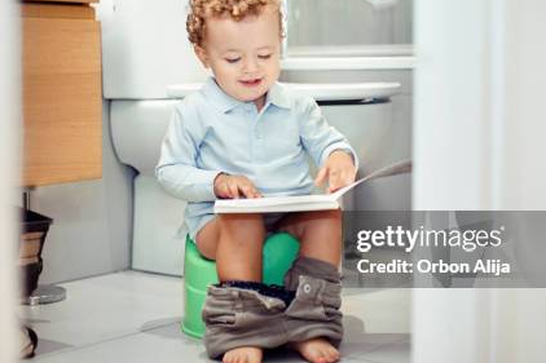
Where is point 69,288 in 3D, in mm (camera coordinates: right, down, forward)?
(-424, 224, 2103)

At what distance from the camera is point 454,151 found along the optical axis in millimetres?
952

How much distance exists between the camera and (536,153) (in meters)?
1.09

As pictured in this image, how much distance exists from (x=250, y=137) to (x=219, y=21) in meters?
0.20

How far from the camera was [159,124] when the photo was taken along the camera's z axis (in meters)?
2.14

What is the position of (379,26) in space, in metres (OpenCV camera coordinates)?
(0.31, -0.45, 2.89)

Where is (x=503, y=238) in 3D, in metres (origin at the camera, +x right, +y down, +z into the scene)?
(0.24, 0.06, 1.04)

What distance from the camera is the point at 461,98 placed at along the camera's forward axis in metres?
0.95

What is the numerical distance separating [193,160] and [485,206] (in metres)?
0.79

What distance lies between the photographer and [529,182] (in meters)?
1.08

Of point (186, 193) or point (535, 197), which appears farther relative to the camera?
point (186, 193)

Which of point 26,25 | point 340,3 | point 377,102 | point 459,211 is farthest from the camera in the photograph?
point 340,3

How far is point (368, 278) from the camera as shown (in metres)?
2.13

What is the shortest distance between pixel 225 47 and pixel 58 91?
0.28 m

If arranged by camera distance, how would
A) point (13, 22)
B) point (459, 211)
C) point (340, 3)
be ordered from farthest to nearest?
point (340, 3), point (459, 211), point (13, 22)

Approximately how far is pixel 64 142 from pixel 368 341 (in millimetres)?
599

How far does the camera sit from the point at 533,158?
1087mm

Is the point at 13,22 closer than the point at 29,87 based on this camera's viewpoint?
Yes

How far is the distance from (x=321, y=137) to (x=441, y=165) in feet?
2.56

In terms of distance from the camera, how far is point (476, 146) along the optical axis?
3.17ft

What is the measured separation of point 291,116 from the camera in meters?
1.73

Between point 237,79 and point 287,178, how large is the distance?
0.19 meters
